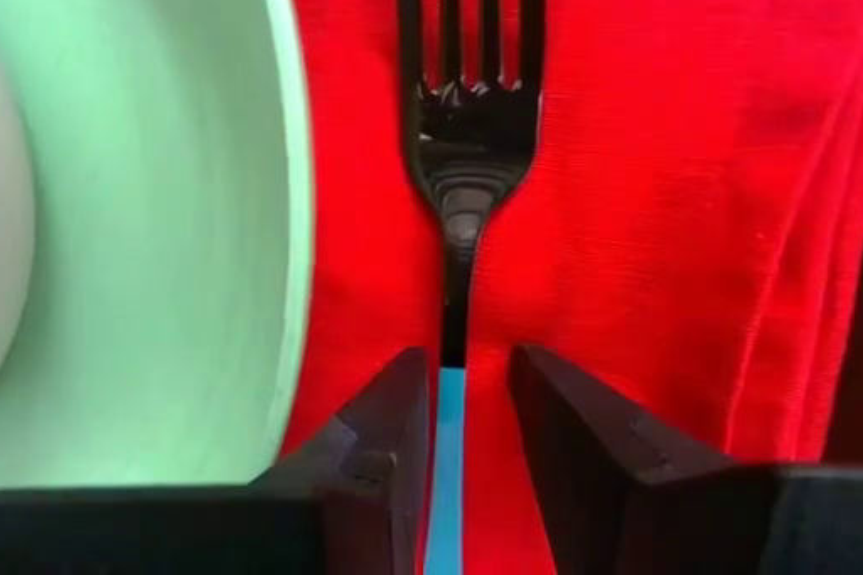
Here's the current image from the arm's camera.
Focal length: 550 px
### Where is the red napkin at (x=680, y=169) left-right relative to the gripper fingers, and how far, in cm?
3.6 cm to the right

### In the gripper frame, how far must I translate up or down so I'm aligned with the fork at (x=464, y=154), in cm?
4.1 cm up

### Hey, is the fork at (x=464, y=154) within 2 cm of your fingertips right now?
no

